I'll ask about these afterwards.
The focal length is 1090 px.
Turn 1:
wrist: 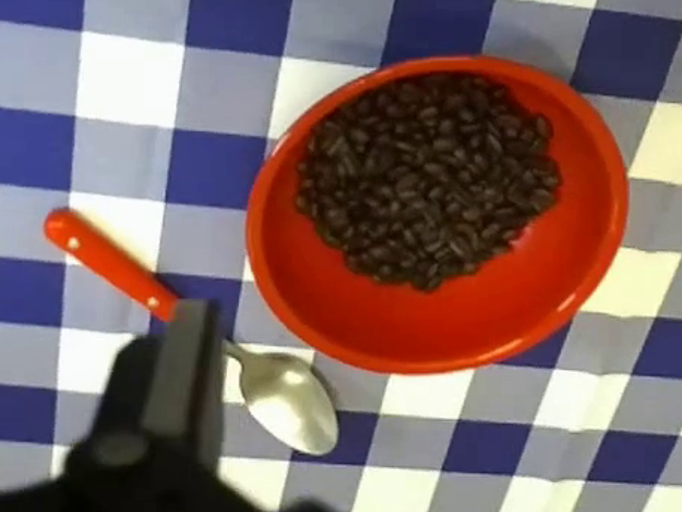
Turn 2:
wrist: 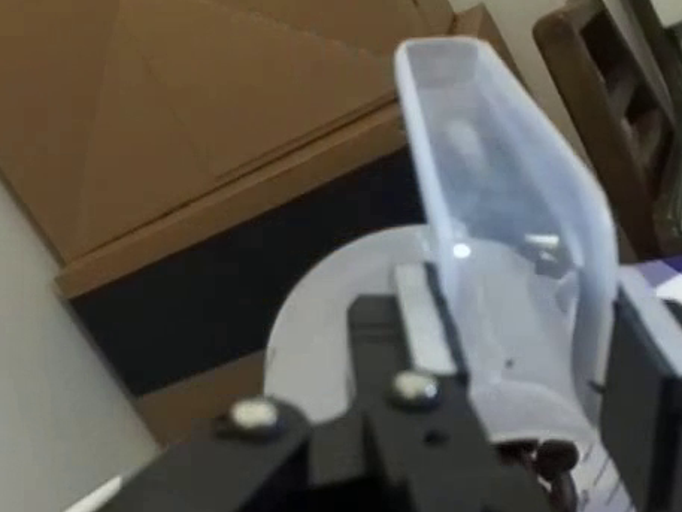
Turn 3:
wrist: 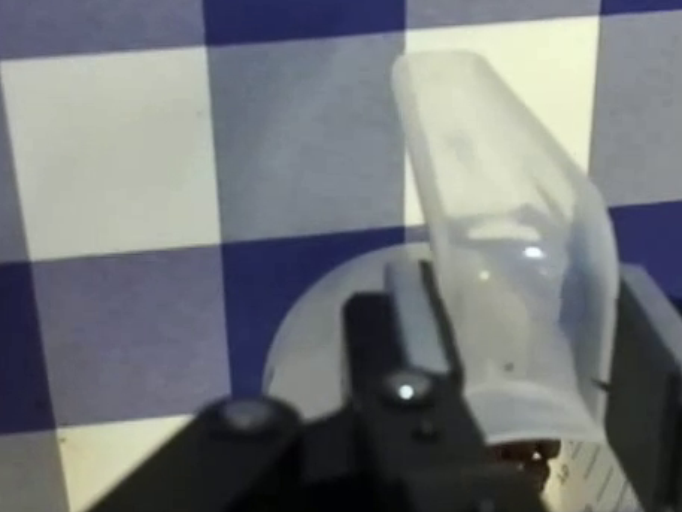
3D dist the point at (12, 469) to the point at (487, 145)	5.7 inches
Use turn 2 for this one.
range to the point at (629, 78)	46.2 inches
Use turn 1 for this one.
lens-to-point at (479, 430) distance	25.2 inches
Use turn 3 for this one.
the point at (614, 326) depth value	6.5 inches
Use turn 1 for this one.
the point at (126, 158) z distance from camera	20.1 inches
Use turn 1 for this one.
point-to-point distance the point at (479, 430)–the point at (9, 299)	10.8 inches
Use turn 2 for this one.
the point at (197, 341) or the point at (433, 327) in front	The point at (433, 327)
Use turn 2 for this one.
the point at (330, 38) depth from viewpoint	45.4 inches
